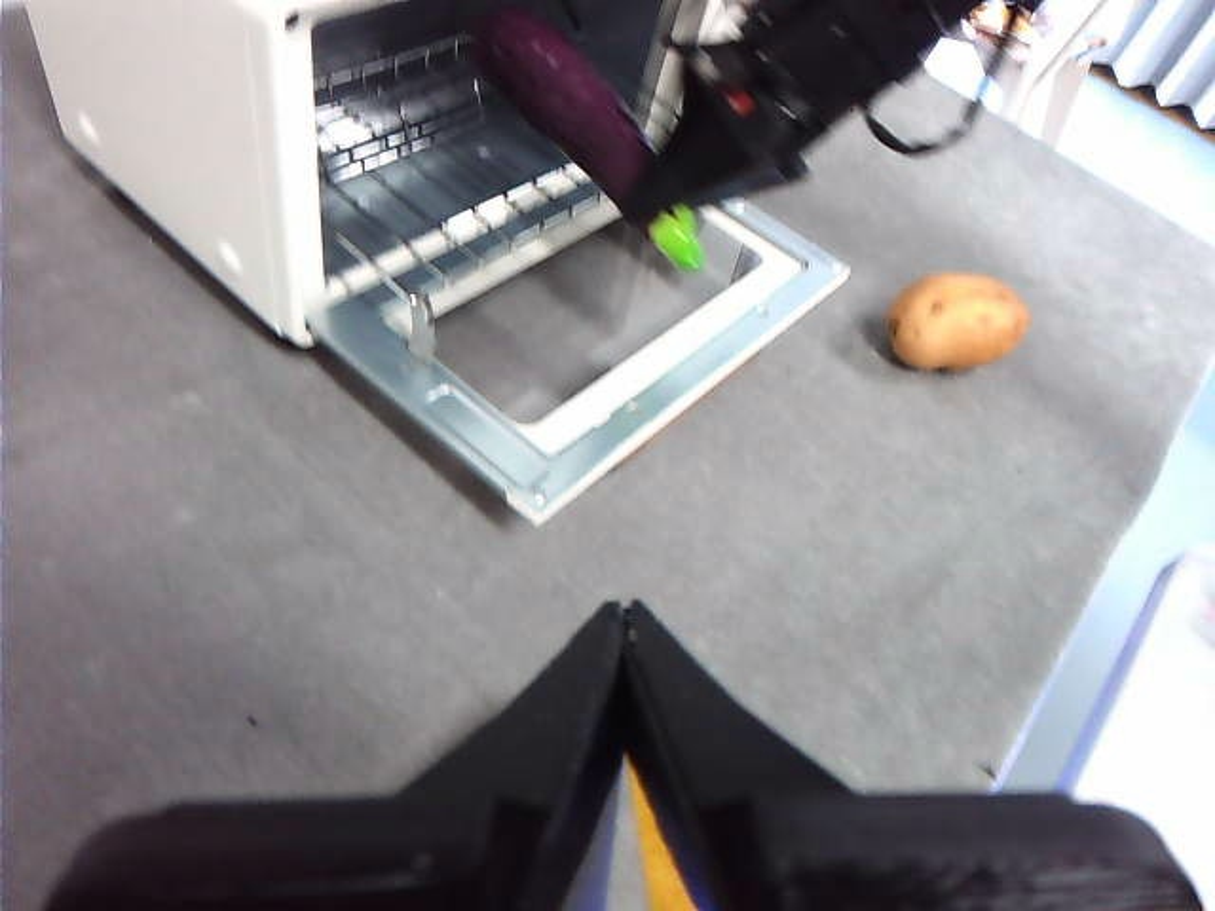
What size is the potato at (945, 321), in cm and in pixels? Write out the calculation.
Real size ≈ 9.1 cm
Opposite edges: (887, 321), (1029, 321)
Apparent size = 1029 - 887 = 142 px
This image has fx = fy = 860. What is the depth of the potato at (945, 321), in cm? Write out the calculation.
Depth = focal length × real size / apparent size = 860 × 9.1 / 142 = 55.1 cm
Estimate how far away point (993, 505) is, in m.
0.516
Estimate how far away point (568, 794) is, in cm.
8.1
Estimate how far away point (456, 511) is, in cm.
43.0
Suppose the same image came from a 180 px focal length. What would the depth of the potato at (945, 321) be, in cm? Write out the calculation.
Depth = focal length × real size / apparent size = 180 × 9.1 / 142 = 11.5 cm
